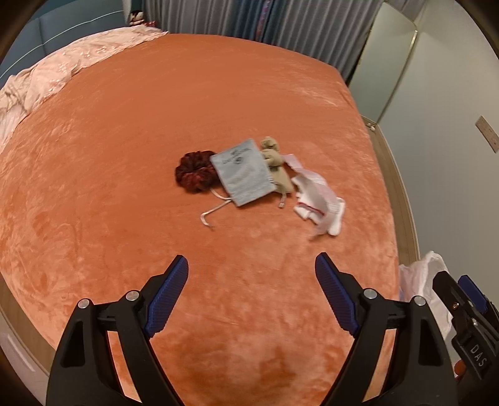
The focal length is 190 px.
Question: Distance from the grey-blue pouch at (243, 172) to the orange bed at (125, 140)? (Unit: mm)
Answer: 275 millimeters

Question: Distance from the tan cloth bag at (275, 162) to the dark red scrunchie at (193, 170)? (Unit: mm)
Answer: 139 millimeters

Question: From this vantage point, how far off is the white sock at (334, 215)? (Unit: mm)
Answer: 285 millimeters

